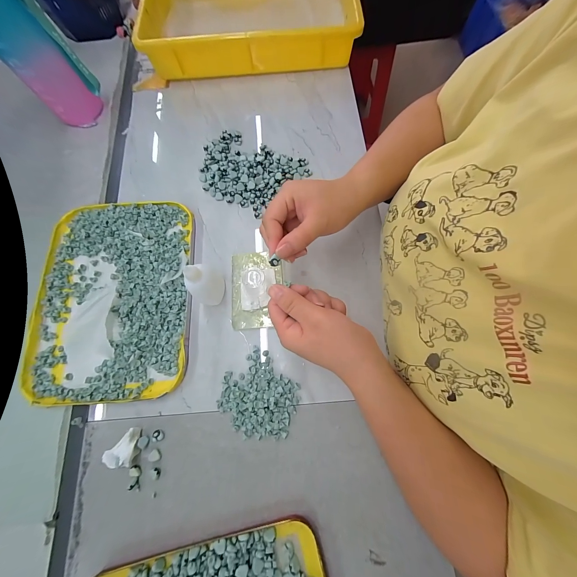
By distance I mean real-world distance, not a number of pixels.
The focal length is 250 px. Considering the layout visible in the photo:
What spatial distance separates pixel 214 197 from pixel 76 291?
23.2 centimetres

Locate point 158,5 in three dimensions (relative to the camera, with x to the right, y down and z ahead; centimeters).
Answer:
(-26.3, -57.2, 50.2)

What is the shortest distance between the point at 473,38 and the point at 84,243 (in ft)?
7.784

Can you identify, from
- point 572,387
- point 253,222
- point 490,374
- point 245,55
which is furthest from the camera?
point 245,55

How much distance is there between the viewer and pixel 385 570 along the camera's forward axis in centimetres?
25.4

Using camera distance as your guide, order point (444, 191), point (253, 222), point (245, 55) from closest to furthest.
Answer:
point (444, 191) < point (253, 222) < point (245, 55)

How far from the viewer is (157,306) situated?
1.062 feet

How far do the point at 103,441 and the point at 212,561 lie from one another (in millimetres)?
176

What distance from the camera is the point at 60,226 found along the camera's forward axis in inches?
14.49

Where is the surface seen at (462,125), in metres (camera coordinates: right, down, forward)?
(0.187, -0.175, 0.266)

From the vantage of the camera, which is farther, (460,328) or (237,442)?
(237,442)

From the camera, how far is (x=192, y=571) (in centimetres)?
24.1

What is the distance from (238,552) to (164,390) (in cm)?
17.9

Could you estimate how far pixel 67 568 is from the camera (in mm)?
261

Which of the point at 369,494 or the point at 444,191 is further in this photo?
the point at 369,494

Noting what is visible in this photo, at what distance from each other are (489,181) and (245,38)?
17.08 inches

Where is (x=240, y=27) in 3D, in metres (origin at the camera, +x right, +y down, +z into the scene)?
(-0.107, -0.575, 0.545)

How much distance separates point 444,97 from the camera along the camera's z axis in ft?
0.946

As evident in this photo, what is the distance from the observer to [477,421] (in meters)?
0.188

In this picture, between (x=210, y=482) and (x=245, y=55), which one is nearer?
(x=210, y=482)

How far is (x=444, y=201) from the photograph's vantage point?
216mm

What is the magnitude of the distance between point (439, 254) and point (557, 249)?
0.077 m

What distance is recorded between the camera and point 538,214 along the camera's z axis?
0.162m
